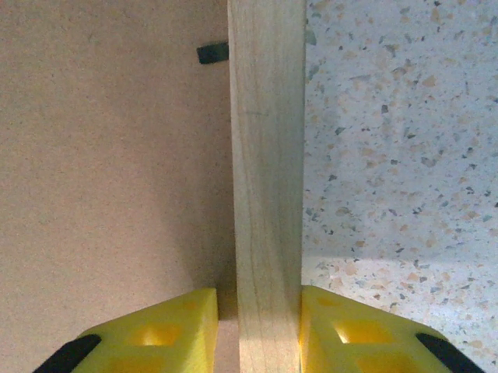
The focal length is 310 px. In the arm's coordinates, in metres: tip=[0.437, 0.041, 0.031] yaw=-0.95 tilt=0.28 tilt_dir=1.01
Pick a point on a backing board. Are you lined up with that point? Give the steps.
Backing board: pixel (109, 155)
Going straight down, the gripper lands at: (254, 302)
Error right in the image ≈ -0.053 m
Error up in the image ≈ 0.043 m
Image right, in the arm's axes = (cos(yaw), sin(yaw)) = (cos(-0.95), sin(-0.95)) = (0.582, -0.813)
Image up, in the arm's axes = (-sin(yaw), cos(yaw)) = (0.813, 0.582)
Move = error right × image right + error up × image up = -0.053 × (0.582, -0.813) + 0.043 × (0.813, 0.582) = (0.004, 0.068) m
Goal = tip + move = (0.437, 0.041) + (0.004, 0.068) = (0.441, 0.109) m
Distance to move = √(0.004² + 0.068²) = 0.068 m
Lined up (within 0.02 m)? 0.068 ≥ 0.02, so no
